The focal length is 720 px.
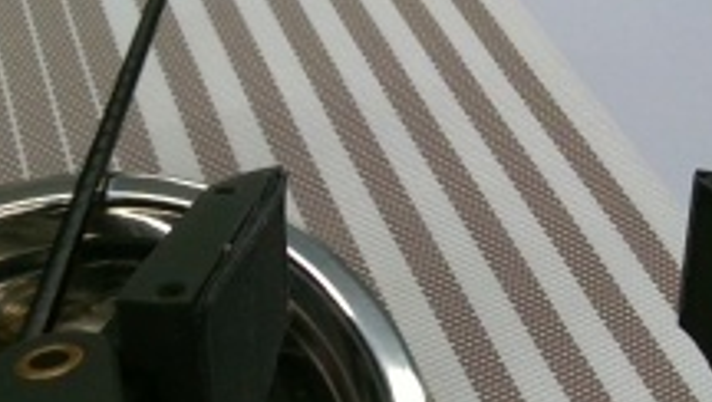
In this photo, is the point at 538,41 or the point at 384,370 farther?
the point at 538,41

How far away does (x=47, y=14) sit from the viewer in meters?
0.27

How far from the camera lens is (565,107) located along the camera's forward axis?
0.826ft

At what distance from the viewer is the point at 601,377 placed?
19.7 cm

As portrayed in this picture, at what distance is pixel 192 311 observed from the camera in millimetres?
73

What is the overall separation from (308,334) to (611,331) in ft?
0.32

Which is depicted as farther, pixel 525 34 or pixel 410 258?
pixel 525 34

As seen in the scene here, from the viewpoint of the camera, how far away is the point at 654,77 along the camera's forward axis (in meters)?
0.26

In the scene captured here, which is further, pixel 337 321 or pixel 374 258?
pixel 374 258

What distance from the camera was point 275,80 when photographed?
25.3 cm

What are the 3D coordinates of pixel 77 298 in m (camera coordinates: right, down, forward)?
(-0.064, 0.023, 0.174)

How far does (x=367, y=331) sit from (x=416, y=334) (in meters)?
0.06

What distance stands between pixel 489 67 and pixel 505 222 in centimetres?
6.7

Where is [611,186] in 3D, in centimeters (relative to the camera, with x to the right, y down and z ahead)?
(8.6, -0.5, 23.4)

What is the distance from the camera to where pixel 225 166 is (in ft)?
0.76

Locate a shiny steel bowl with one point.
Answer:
(370, 364)

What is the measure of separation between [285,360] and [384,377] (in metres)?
0.03

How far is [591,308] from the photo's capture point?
0.21m
